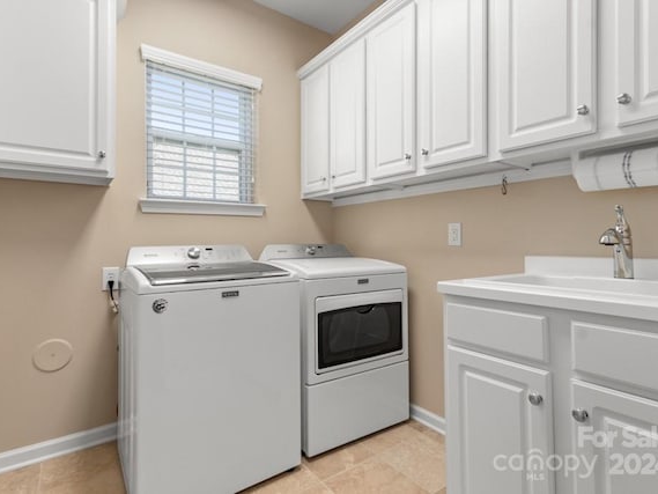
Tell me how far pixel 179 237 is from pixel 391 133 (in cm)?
136

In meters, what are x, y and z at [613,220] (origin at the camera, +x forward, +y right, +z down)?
(1.46, 1.11, -0.10)

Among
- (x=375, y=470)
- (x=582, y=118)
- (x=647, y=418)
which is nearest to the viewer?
(x=647, y=418)

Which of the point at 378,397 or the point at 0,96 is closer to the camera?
the point at 0,96

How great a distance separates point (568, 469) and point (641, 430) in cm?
24

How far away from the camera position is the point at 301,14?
2648 mm

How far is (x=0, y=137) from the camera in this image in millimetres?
1461

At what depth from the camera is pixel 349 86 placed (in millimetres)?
2251

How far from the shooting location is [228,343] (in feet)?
5.13

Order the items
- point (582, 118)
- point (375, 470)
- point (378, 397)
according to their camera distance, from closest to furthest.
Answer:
point (582, 118) → point (375, 470) → point (378, 397)

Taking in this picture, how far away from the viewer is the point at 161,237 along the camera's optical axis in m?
2.17

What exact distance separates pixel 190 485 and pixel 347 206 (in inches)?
75.9

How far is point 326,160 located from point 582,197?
4.76 feet

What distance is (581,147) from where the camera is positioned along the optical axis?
1.35 m

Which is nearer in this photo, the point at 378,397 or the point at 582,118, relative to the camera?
the point at 582,118

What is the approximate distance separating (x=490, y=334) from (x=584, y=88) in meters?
0.87

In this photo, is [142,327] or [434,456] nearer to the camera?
[142,327]

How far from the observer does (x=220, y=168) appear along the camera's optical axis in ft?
7.89

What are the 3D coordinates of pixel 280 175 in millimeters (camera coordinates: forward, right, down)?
(2635, -343, -506)

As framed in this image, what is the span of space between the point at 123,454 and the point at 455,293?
1658mm

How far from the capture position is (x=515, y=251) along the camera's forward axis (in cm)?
177

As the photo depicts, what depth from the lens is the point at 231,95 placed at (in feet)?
7.99

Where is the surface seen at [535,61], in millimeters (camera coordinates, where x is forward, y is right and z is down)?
(1357, 751, -671)
